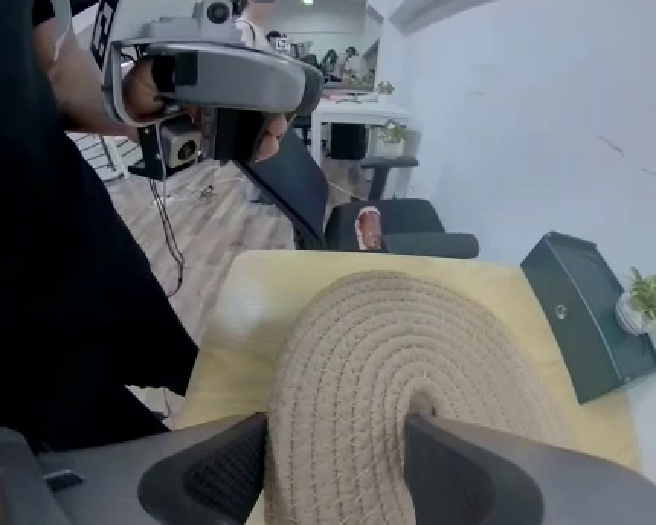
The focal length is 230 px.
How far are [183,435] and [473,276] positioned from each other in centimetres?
37.5

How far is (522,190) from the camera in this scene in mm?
465

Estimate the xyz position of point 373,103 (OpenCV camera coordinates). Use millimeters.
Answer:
(307, -1177, 1546)

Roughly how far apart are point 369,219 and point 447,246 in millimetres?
344

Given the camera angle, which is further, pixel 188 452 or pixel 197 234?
pixel 197 234

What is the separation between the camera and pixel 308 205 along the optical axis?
26.07 inches

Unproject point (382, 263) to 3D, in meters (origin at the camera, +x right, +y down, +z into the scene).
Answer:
(0.079, 0.000, 0.333)

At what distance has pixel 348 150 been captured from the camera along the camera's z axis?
2538 mm

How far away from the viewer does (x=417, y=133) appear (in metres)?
1.289

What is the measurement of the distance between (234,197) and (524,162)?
190.4 centimetres

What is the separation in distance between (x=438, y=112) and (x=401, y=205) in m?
0.539

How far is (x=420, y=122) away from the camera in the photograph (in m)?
1.230

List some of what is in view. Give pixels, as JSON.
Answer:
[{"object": "lid", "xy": [377, 368]}]

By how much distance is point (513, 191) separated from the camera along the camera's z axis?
0.500 metres

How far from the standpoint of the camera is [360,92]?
1710 millimetres

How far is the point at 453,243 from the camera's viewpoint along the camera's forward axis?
518 millimetres

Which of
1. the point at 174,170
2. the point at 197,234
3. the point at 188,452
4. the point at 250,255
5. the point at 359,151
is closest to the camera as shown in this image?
the point at 188,452

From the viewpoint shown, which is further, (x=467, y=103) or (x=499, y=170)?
(x=467, y=103)
